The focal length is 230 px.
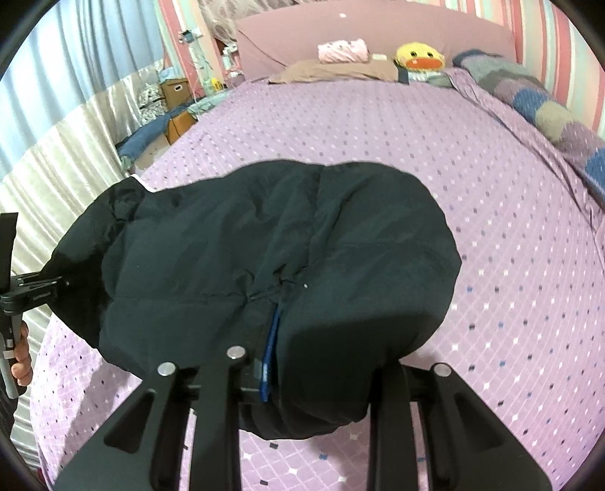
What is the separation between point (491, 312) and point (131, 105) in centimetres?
217.9

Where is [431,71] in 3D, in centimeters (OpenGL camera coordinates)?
(69.9, 91.5, -81.6)

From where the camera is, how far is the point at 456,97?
0.668 meters

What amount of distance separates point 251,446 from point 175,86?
2128mm

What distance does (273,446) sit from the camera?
164mm

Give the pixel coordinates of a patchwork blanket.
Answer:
(560, 117)

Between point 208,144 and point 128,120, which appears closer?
point 208,144

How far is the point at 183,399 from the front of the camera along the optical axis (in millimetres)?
63

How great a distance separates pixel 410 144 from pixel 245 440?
58.7 cm

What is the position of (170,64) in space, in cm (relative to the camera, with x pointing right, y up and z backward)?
(-108.3, 155.6, -132.0)

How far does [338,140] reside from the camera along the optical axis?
489 mm

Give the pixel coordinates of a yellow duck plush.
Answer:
(418, 57)

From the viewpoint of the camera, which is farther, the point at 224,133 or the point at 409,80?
the point at 409,80

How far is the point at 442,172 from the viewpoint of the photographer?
1.210 feet

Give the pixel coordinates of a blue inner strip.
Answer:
[266,369]

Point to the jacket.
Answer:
(265,264)

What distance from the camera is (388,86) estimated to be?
77.2 centimetres

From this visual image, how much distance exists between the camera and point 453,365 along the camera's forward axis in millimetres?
179

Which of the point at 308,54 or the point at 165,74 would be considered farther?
the point at 165,74

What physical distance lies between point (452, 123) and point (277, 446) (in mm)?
796

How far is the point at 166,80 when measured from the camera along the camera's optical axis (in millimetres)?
1284
